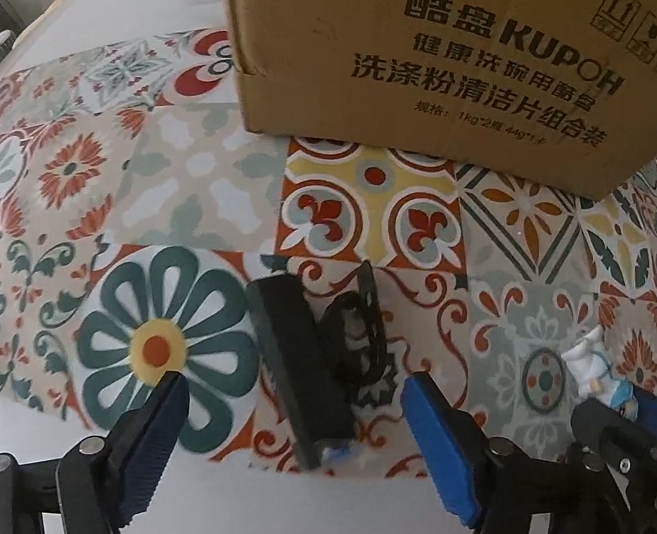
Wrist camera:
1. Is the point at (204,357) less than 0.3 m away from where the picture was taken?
yes
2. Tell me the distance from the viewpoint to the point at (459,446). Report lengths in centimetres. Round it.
7 cm
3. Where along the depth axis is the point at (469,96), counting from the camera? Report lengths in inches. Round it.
5 in
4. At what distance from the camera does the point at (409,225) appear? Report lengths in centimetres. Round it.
17 cm
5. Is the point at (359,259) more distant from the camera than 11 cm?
yes
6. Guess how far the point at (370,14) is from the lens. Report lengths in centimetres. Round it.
10 cm
